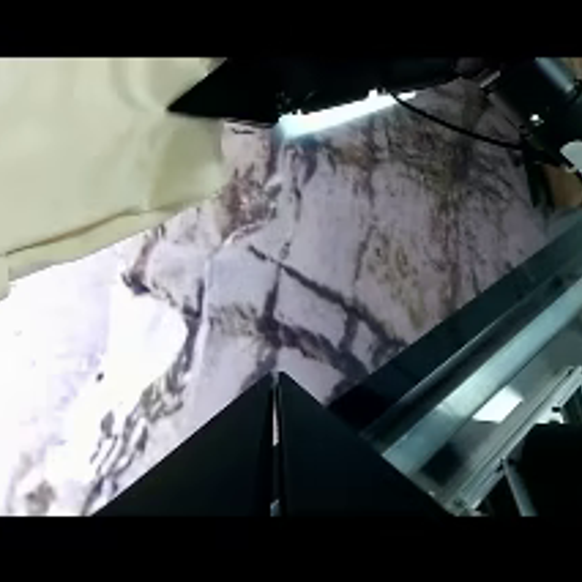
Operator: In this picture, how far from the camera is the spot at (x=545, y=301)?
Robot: 90.6 cm
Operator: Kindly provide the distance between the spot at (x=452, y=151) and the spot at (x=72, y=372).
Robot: 53.4 cm
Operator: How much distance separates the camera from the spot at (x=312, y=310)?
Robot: 61.2 cm
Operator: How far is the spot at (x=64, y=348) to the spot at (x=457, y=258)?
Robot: 49.0 cm
